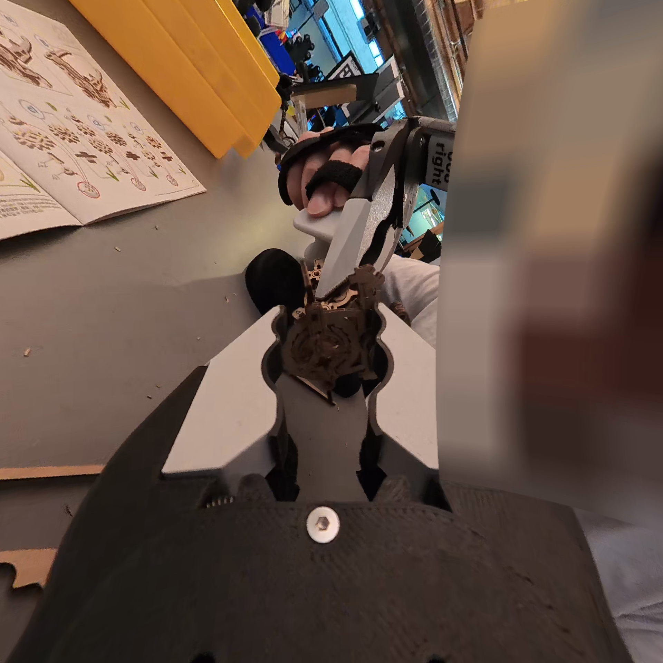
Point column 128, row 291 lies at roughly 15.1 centimeters from the camera.
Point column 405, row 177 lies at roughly 19.5 centimeters from the camera.
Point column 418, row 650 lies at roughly 3.8 centimeters from the camera.
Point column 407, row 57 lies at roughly 485.3 centimeters from the camera.
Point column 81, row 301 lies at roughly 12.8 centimeters from the camera.
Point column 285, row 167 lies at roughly 22.1 centimeters from the camera.
